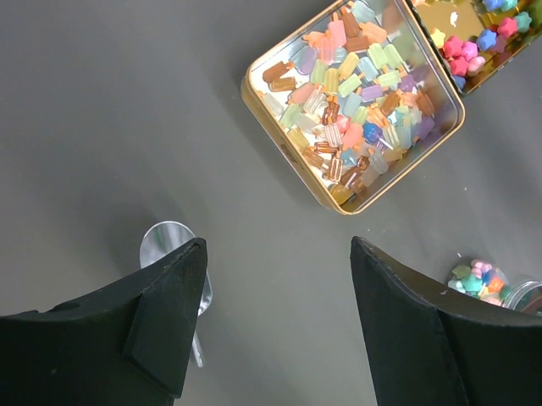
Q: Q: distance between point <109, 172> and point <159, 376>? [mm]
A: 291 millimeters
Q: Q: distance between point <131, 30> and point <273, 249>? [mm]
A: 273 millimeters
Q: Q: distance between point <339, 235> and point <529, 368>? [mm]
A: 358 millimeters
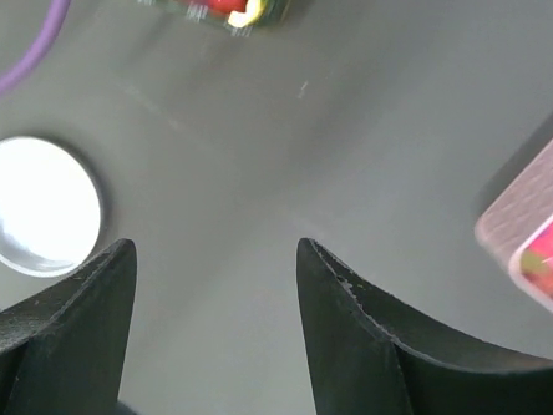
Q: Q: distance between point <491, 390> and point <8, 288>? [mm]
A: 337 millimeters
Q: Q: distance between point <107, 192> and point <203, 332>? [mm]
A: 106 millimeters
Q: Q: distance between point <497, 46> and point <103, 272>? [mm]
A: 220 millimeters
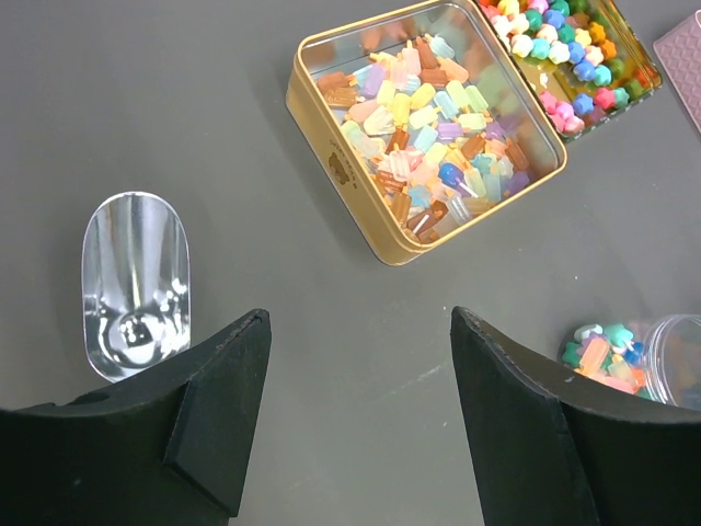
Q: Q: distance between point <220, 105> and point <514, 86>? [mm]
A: 255 millimeters
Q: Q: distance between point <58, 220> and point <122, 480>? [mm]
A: 291 millimeters
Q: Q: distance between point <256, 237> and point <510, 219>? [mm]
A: 235 millimeters
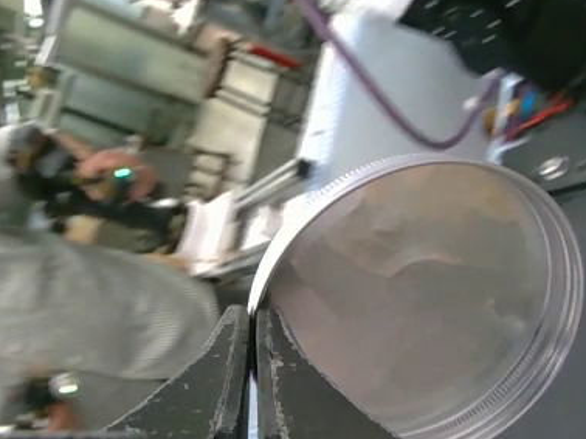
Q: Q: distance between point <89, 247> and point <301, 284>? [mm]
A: 969 millimeters
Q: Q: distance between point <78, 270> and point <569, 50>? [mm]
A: 821 millimeters
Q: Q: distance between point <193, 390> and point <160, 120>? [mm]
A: 5062 millimeters
